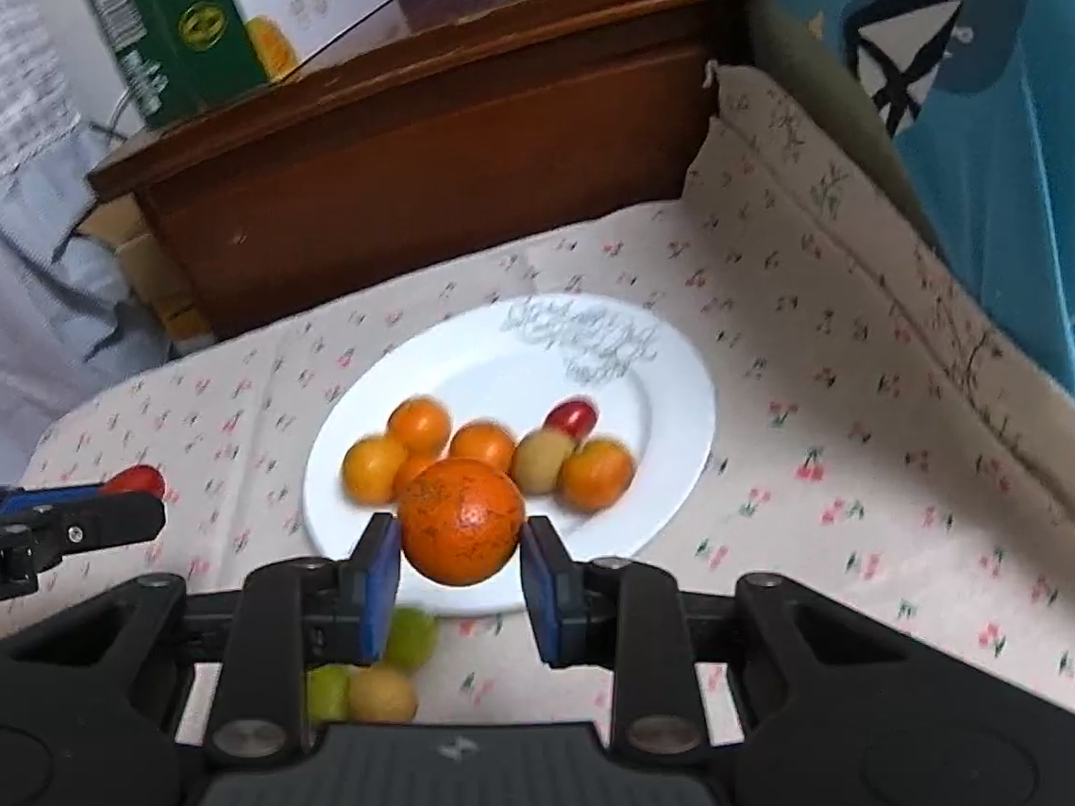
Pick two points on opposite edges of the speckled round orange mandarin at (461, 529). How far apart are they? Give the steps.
Physical span ≈ 2.8 cm
Opposite edges: (461, 459), (461, 586)
Span in the image = 586 - 459 = 127 px
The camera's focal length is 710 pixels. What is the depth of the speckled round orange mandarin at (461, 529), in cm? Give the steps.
Depth = focal length × physical span / span in the image = 710 × 2.8 / 127 = 15.7 cm
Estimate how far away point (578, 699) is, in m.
0.230
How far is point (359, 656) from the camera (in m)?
0.098
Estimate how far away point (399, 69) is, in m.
0.413
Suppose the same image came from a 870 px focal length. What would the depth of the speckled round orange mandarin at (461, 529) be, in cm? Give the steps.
Depth = focal length × physical span / span in the image = 870 × 2.8 / 127 = 19.2 cm
